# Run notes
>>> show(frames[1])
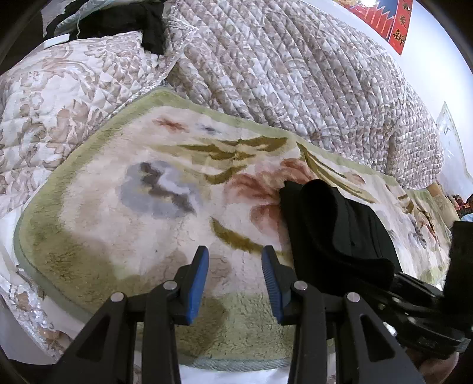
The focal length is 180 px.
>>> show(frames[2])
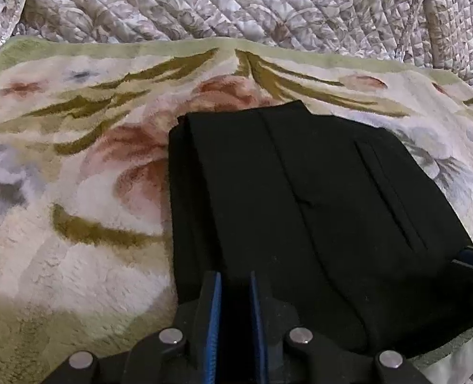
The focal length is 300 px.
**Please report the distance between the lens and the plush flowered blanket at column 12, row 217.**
Estimated at 15 centimetres.

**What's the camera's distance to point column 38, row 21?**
The depth is 36 centimetres.

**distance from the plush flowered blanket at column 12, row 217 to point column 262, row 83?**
Roughly 29 centimetres.

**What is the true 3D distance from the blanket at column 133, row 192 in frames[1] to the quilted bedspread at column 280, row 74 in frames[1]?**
47 centimetres

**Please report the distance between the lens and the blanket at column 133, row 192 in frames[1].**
It's about 16 centimetres away.

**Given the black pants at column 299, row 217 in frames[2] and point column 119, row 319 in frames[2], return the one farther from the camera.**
Looks like the black pants at column 299, row 217 in frames[2].

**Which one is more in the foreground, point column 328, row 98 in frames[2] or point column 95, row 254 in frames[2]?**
Point column 95, row 254 in frames[2] is the nearer one.

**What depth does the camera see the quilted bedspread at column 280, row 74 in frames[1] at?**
I'd estimate 40 centimetres.

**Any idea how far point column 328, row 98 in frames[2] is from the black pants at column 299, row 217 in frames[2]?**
Somewhere around 24 centimetres.

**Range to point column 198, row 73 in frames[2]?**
Roughly 32 centimetres.

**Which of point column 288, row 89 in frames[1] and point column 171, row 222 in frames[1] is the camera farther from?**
Point column 288, row 89 in frames[1] is more distant.

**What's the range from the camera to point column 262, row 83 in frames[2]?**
It's 34 centimetres away.

